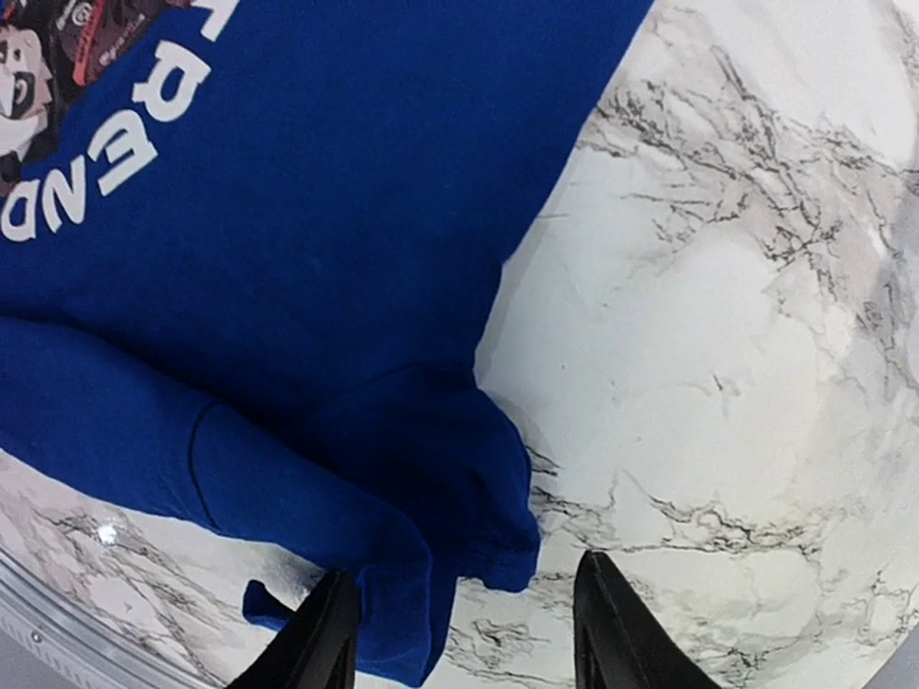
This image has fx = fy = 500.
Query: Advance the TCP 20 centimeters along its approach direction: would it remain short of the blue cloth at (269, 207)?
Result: nope
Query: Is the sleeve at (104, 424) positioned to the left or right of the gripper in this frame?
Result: Confirmed: left.
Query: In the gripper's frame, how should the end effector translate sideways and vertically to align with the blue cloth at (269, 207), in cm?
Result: The gripper should go 5.9 centimeters to the left and 6.1 centimeters up.
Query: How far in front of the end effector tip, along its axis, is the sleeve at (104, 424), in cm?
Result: Something like 6.3 centimeters.
